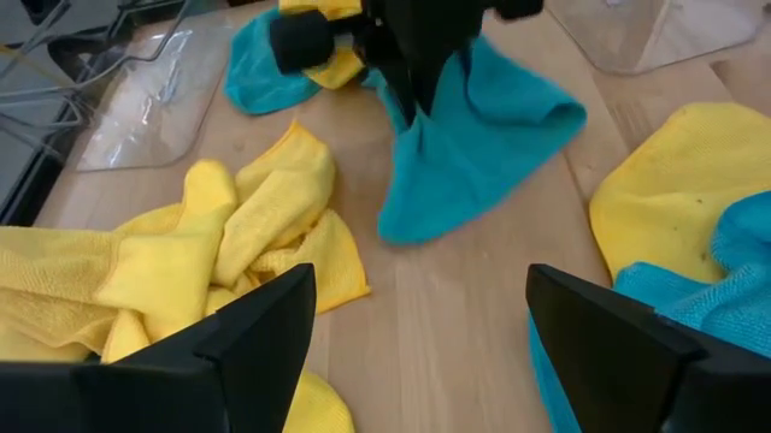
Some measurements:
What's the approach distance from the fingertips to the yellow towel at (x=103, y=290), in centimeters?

~12.4 centimeters

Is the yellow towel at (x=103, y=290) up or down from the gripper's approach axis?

down

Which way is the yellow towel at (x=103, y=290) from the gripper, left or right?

left

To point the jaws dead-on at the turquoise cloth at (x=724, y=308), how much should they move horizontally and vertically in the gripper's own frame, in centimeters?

right 15.4 centimeters, then down 4.9 centimeters

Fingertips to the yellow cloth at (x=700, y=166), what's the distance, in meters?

~0.278 meters

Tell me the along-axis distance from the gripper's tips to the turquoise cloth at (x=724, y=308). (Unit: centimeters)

~6.6 centimeters

